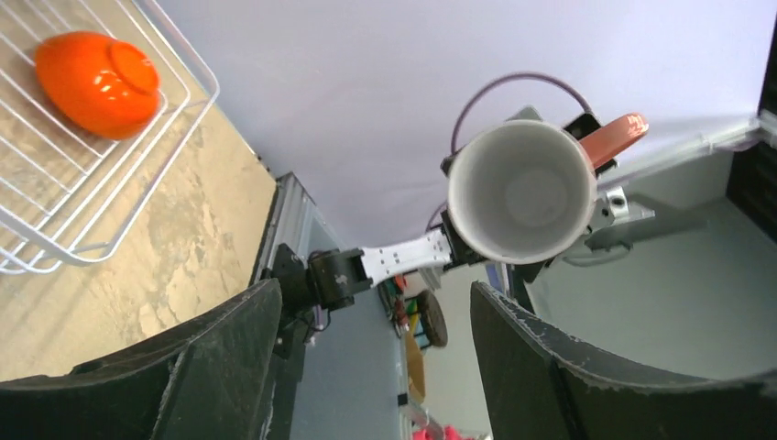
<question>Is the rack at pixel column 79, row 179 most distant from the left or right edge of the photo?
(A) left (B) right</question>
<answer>(B)</answer>
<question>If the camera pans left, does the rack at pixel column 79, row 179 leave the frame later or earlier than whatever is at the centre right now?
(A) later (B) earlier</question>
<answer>(A)</answer>
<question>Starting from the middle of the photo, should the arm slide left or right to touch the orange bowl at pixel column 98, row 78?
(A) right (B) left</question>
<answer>(B)</answer>
